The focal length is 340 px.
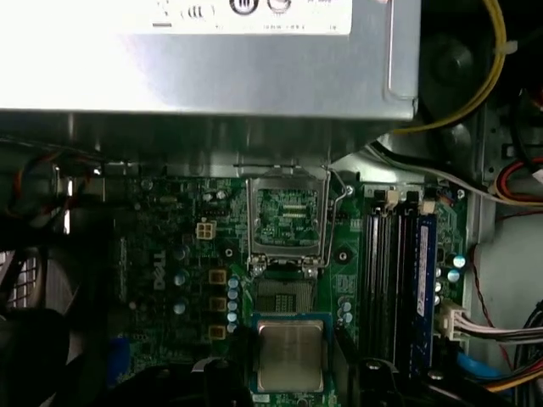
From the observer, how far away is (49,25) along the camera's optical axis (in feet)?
0.257

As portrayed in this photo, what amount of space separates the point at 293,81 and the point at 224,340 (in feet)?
0.626

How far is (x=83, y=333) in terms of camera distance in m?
0.165

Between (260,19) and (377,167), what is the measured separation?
0.550ft

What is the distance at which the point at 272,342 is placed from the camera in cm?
15.1

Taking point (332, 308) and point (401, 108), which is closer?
point (401, 108)

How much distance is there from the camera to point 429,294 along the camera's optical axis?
19.2 cm

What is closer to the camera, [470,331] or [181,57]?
[181,57]

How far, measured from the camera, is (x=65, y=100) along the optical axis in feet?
0.260

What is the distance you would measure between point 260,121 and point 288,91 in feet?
0.037

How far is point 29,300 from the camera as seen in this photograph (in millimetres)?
134

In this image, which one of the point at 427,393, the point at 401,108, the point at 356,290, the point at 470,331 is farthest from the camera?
the point at 356,290

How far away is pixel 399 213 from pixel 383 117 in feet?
0.479

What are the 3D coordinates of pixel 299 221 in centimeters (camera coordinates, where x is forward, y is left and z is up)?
(22.1, -1.8, -0.9)

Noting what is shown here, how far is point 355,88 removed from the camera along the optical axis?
0.255 ft

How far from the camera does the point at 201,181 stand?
0.728 ft

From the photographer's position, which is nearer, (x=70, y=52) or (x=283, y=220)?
(x=70, y=52)

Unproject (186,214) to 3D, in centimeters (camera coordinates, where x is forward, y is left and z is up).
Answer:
(22.3, 5.7, -0.4)

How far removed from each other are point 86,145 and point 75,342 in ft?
0.314

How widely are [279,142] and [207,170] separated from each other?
118 millimetres

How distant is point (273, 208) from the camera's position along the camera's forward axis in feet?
0.726

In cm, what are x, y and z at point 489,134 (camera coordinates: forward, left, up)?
(22.1, -14.5, 4.9)

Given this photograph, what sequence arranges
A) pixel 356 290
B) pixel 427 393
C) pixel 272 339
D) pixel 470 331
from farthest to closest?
pixel 356 290
pixel 470 331
pixel 272 339
pixel 427 393
